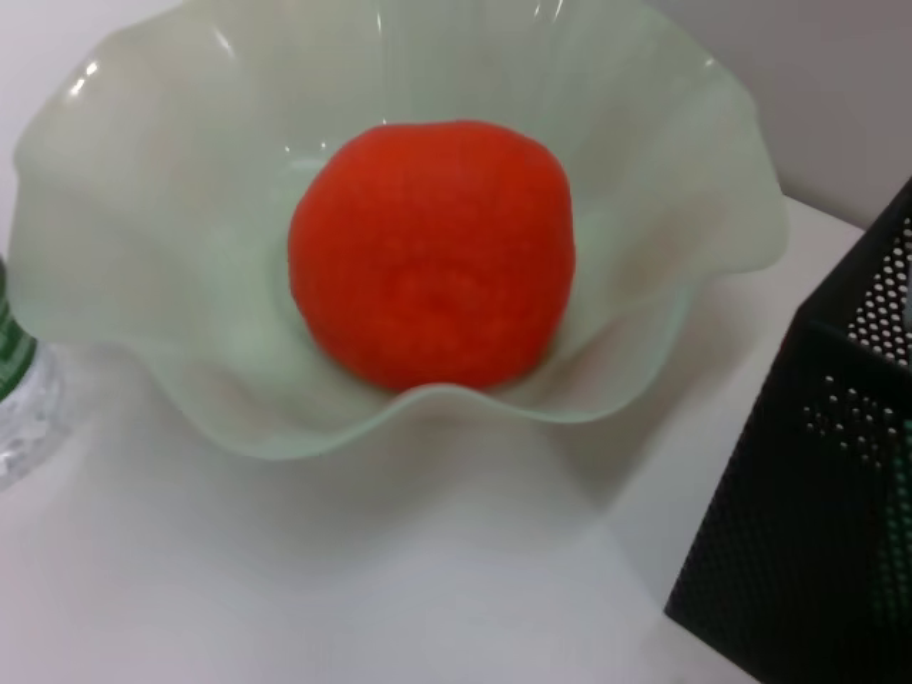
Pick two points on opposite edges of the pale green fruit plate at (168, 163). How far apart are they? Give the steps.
Actual size: about 20.3 cm
Edge pixels: (14, 229), (785, 229)
Size in the image = 785 - 14 = 771 px
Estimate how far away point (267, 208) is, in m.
0.306
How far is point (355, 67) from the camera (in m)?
0.321
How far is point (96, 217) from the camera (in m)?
0.252
